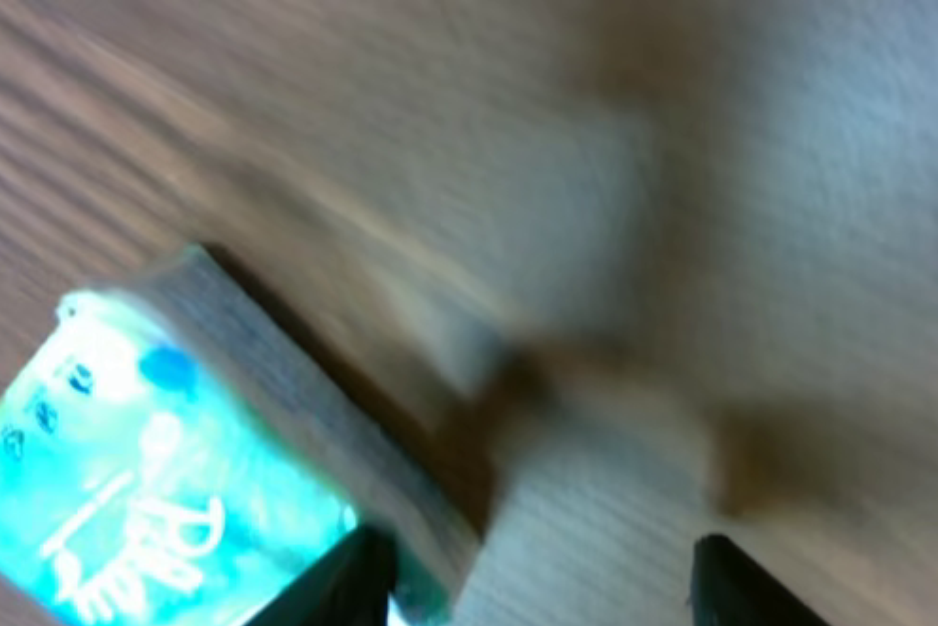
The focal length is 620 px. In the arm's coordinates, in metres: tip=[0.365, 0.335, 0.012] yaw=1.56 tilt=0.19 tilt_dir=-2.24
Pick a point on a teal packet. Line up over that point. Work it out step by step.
Teal packet: pixel (152, 509)
Going straight down, the gripper lands at: (568, 509)
Error right in the image ≈ -0.058 m
Error up in the image ≈ 0.010 m
Image right, in the arm's axes = (cos(yaw), sin(yaw)) = (cos(1.56), sin(1.56)) = (0.011, 1.000)
Image up, in the arm's axes = (-sin(yaw), cos(yaw)) = (-1.000, 0.011)
Move = error right × image right + error up × image up = -0.058 × (0.011, 1.000) + 0.010 × (-1.000, 0.011) = (-0.011, -0.058) m
New position = tip + move = (0.365, 0.335) + (-0.011, -0.058) = (0.354, 0.277) m
Distance to move = √((-0.011)² + (-0.058)²) = 0.059 m
Already lined up (within 0.02 m)? 0.059 ≥ 0.02, so no
